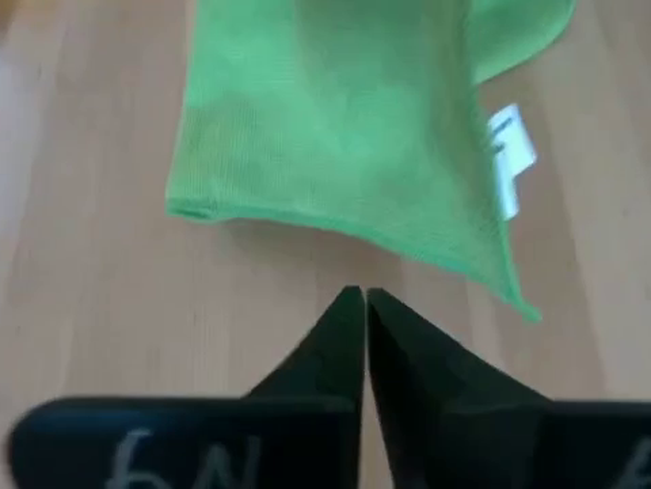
From where the picture was taken, the spot at pixel column 41, row 283 is about 26 cm away.
The camera is separated from the spot at pixel column 190, row 310 by 25 cm.
The straight-line distance between the spot at pixel column 41, row 283 and the spot at pixel column 178, row 284 is 9 cm.
